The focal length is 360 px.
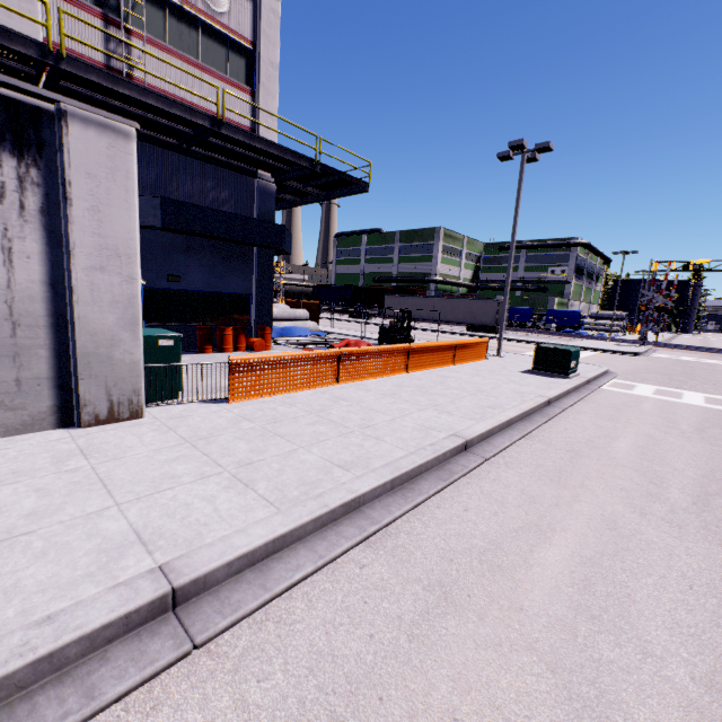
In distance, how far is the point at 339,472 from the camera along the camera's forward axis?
5016 millimetres

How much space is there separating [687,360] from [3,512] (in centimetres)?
3484

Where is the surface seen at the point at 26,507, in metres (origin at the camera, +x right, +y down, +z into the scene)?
(-3.51, 1.53, 3.79)

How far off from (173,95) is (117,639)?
16.6 m

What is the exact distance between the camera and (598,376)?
15.3 metres

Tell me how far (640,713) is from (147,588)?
3.64 meters

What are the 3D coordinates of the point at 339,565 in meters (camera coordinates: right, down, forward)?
(-0.22, 2.05, 3.62)

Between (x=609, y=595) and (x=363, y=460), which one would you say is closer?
(x=609, y=595)

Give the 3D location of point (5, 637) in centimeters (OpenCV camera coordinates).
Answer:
(-234, 182, 237)

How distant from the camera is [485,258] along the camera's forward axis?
6931 centimetres

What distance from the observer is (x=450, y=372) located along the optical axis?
1322 cm

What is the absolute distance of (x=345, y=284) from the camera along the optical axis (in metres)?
66.1

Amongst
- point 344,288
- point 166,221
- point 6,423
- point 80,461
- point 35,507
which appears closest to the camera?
point 35,507

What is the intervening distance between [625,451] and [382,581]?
20.8ft

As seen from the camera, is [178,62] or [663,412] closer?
[663,412]

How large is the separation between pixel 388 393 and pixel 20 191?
25.8 feet

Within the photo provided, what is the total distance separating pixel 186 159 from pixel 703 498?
17567 mm

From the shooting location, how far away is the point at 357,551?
12.6 ft

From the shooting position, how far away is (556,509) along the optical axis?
16.2 feet

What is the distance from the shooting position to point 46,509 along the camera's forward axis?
378cm

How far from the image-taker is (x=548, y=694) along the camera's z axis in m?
2.52

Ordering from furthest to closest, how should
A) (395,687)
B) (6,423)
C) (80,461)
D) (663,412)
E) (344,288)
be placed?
(344,288) > (663,412) > (6,423) > (80,461) > (395,687)
